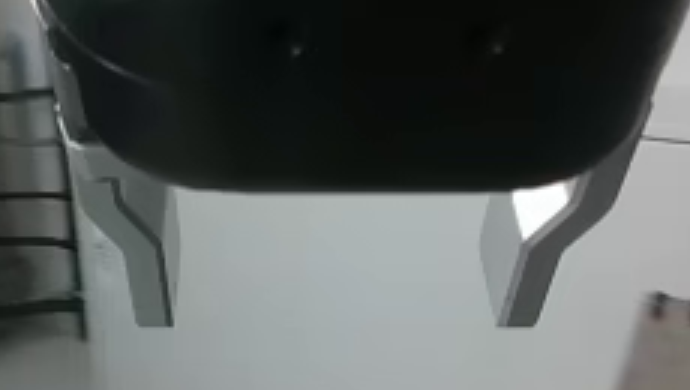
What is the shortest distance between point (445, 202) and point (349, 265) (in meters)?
0.203

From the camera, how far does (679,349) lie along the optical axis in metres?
0.727

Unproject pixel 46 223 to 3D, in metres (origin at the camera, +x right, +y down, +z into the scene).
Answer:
(-0.664, 0.062, 1.986)

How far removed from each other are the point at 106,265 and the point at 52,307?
0.397 m

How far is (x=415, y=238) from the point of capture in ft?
4.672

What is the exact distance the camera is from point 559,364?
4.609 feet

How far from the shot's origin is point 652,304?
80.3 centimetres

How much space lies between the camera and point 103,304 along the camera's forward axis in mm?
1744

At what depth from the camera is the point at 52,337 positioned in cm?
209.9

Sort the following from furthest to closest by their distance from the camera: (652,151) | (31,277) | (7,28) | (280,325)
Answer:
(31,277) → (7,28) → (280,325) → (652,151)

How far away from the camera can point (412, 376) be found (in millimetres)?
1509

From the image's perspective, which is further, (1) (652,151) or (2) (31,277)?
(2) (31,277)

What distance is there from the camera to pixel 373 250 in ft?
4.794

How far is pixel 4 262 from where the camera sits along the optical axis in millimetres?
2028

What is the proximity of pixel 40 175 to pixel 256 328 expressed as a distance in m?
0.671

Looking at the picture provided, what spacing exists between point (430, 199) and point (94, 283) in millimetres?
723

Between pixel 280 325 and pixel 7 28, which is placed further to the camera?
pixel 7 28

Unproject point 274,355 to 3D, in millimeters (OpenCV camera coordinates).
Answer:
(-125, 287, 1609)

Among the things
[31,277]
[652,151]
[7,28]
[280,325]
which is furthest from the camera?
[31,277]

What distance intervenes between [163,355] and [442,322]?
1.895 feet

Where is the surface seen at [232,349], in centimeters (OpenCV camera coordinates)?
(-20.5, 28.3, 164.2)

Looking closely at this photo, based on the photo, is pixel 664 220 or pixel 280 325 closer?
pixel 664 220

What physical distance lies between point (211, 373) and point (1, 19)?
846 mm
